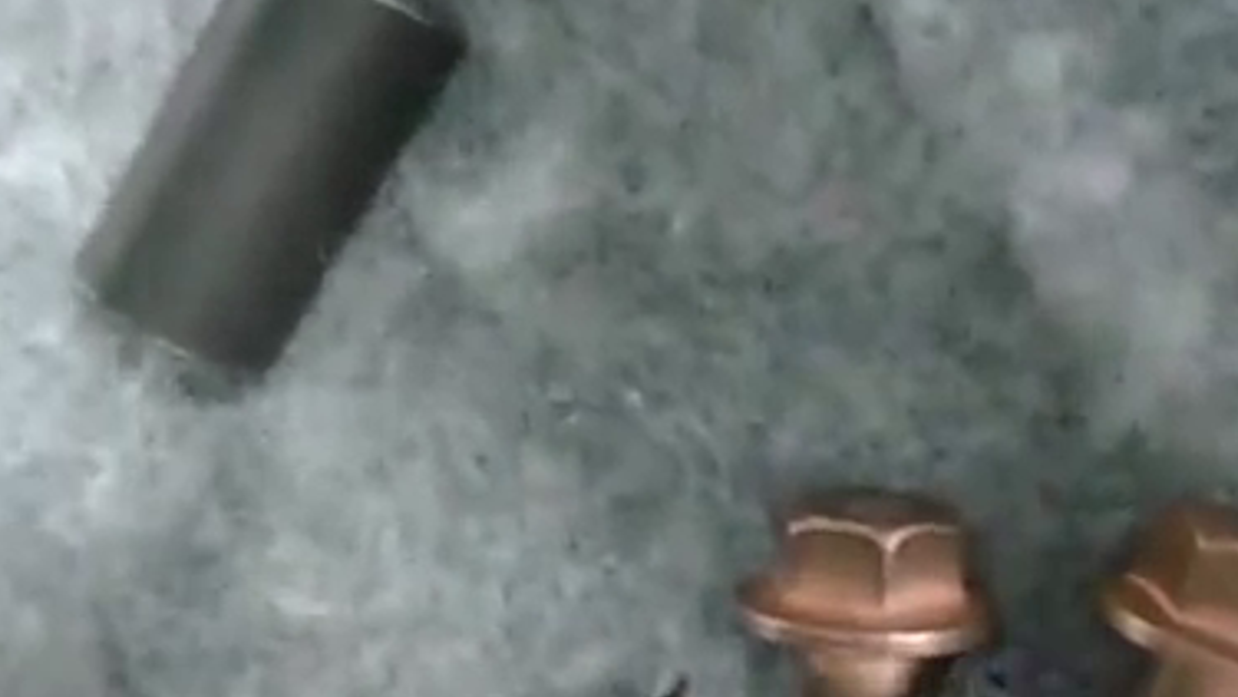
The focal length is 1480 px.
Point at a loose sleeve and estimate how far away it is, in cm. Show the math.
Position in the image: (265, 137)
Endpoints: (165, 93), (369, 209)
Size in the image = √((369 - 165)² + (209 - 93)²) = 235 px
Actual size ≈ 1.8 cm
Distance from the camera = focal length · actual size / size in the image = 1480 · 1.8 / 235 = 11.3 cm
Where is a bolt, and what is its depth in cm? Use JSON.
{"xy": [866, 599], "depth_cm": 11.2}
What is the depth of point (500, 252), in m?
0.13
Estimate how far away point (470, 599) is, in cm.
13.2
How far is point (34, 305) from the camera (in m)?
0.14
